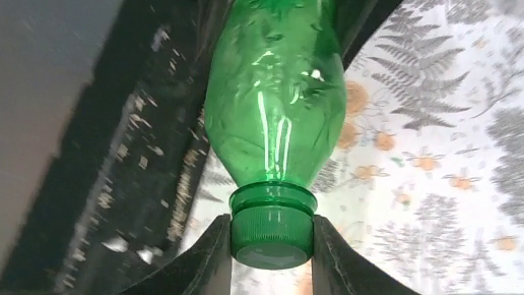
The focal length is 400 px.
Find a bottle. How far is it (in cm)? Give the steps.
Position in the image: (275, 100)
Edge pixels: (207, 93), (343, 116)
Span in pixels = √((343 - 207)² + (116 - 93)²) = 138 px
Real span ≈ 5.6 cm
Depth = focal length · real span / span in pixels = 400 · 5.6 / 138 = 16.2 cm
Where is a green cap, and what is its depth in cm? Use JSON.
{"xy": [271, 212], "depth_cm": 13.2}
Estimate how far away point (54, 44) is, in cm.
41.7
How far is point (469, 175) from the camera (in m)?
0.359
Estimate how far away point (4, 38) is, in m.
0.420
